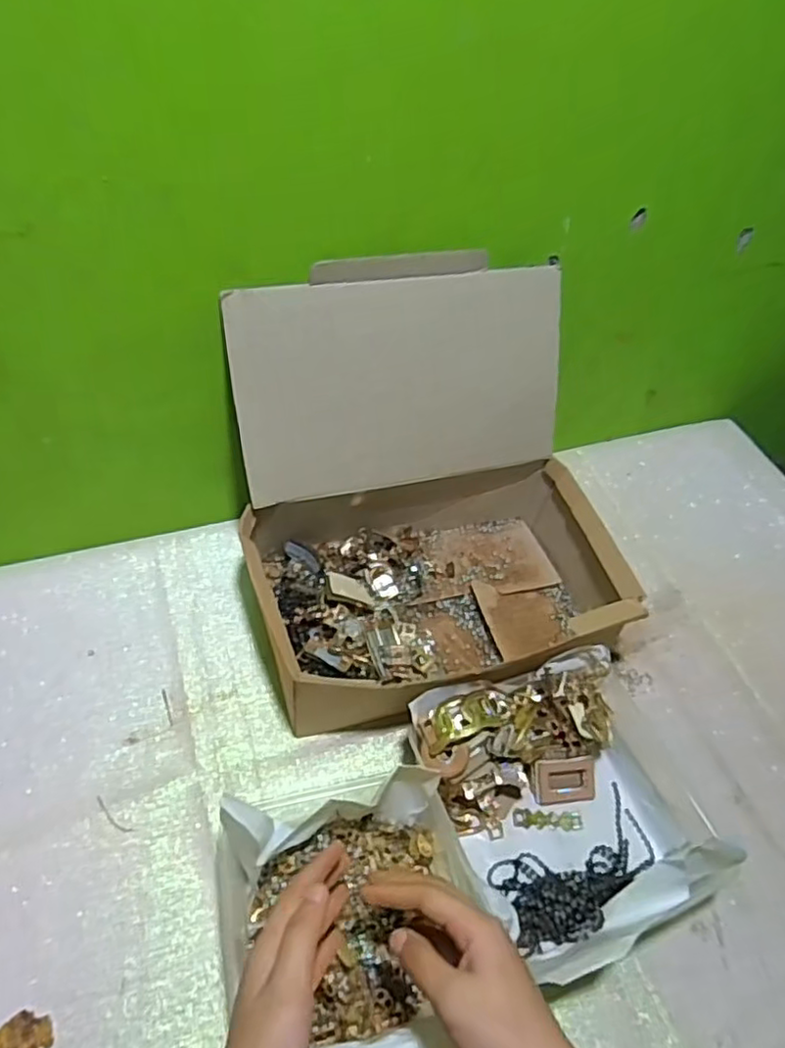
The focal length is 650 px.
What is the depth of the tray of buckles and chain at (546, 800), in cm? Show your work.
Opposite edges: (447, 685), (622, 958)
True size ≈ 26.6 cm
Size in pixels = sqrt((622 - 447)^2 + (958 - 685)^2) = 324 px
Distance = focal length * true size / size in pixels = 650 * 26.6 / 324 = 53.4 cm
